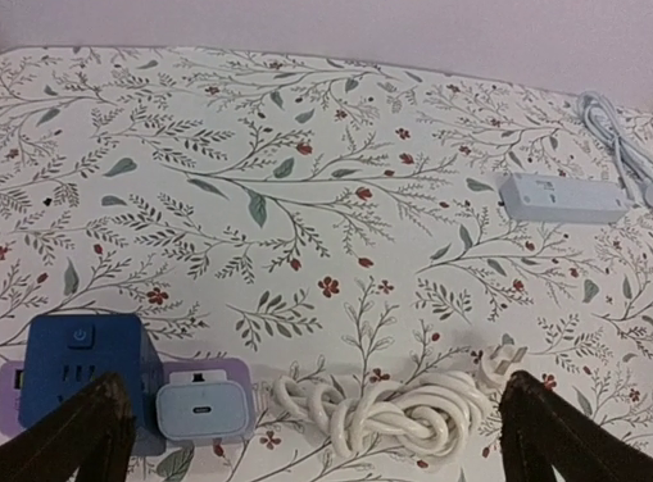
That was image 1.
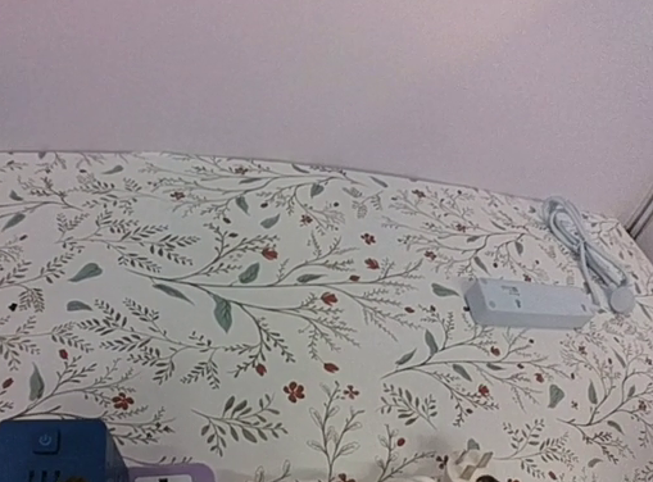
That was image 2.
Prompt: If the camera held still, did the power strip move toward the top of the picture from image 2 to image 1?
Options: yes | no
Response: yes

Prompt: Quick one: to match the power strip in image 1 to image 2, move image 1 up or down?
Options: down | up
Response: down

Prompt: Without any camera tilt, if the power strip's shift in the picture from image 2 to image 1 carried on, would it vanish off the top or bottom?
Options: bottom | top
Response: top

